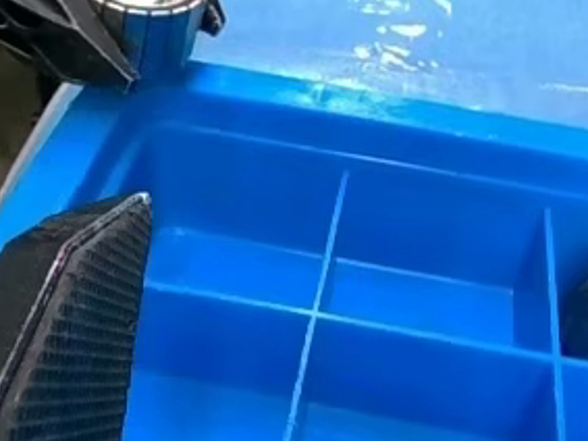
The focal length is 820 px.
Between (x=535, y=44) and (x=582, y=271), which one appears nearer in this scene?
(x=582, y=271)

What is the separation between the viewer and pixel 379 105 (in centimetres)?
20.2

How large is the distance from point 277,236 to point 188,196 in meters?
0.03

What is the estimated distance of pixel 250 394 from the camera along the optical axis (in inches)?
8.05

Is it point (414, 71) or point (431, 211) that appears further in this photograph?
point (414, 71)

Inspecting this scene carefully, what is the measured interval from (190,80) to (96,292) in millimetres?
124

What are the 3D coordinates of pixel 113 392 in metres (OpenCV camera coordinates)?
(-0.019, 0.018, 0.089)

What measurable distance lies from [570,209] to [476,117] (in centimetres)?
3.3

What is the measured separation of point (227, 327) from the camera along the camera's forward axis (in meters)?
0.19

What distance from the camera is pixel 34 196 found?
17.4 cm

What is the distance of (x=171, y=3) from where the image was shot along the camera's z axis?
188 millimetres

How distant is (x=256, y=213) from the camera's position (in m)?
0.22

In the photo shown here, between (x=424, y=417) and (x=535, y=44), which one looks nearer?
(x=424, y=417)

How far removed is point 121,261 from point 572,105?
25.6 cm

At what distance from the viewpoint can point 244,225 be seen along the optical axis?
0.745 feet

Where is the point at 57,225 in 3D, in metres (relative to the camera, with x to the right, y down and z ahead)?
(-0.026, 0.000, 0.089)

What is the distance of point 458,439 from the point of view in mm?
198

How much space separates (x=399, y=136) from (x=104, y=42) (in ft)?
0.24

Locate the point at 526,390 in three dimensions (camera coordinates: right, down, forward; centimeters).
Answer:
(5.3, 3.8, 18.6)

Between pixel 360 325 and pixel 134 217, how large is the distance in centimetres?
9.3

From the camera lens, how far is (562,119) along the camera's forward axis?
11.97 inches
